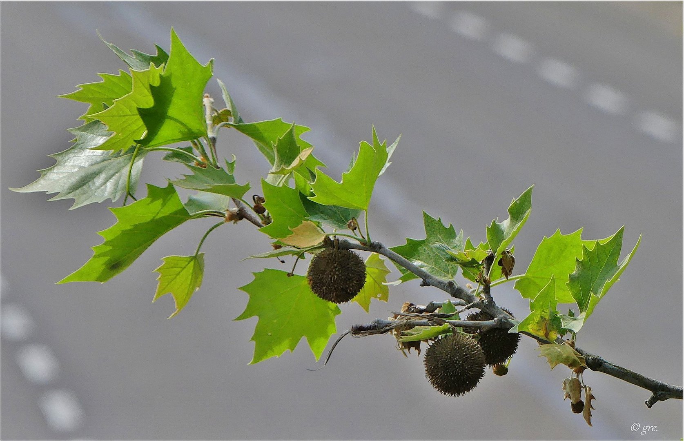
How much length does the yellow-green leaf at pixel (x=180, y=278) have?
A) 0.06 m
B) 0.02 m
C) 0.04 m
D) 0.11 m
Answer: C
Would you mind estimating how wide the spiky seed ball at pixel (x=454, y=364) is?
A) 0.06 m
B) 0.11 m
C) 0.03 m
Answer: C
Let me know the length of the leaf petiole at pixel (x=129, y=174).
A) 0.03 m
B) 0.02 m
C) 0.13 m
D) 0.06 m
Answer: A
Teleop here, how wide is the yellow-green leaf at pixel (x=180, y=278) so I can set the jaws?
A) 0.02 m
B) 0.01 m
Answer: A
